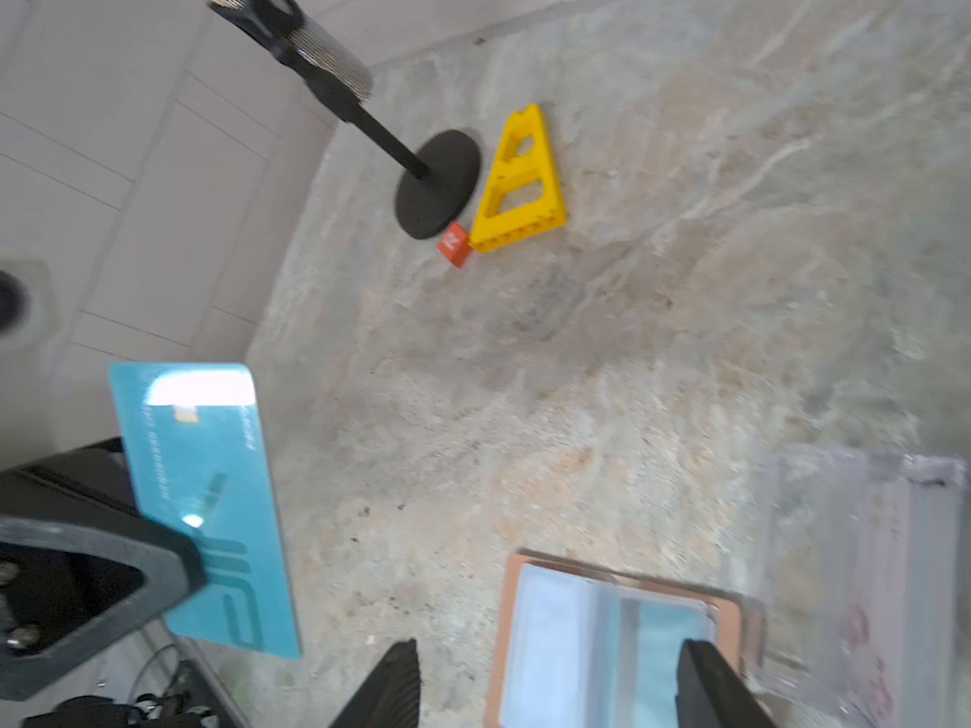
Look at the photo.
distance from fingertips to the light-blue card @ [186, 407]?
around 5.0 inches

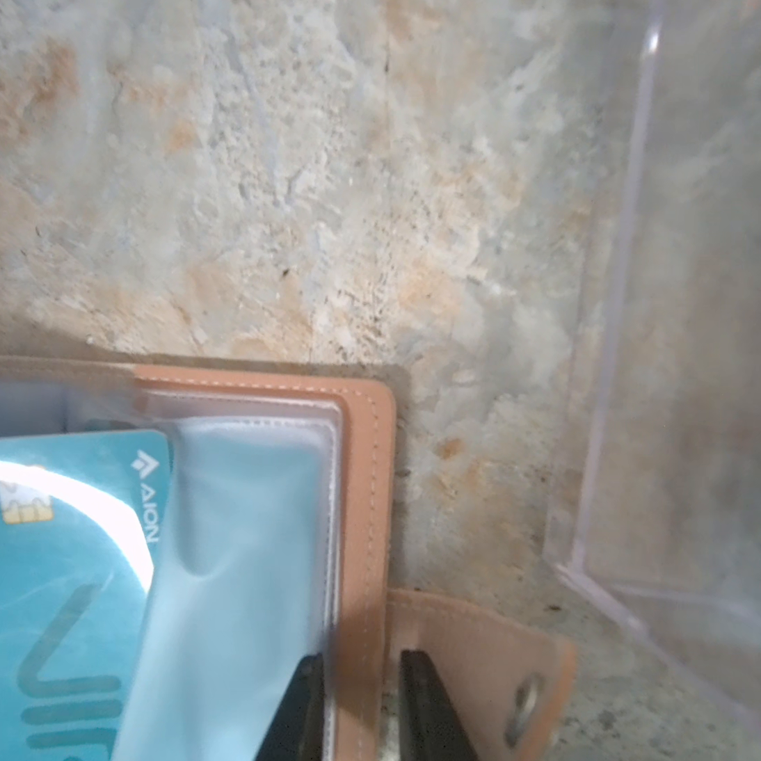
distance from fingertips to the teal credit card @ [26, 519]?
around 2.9 inches

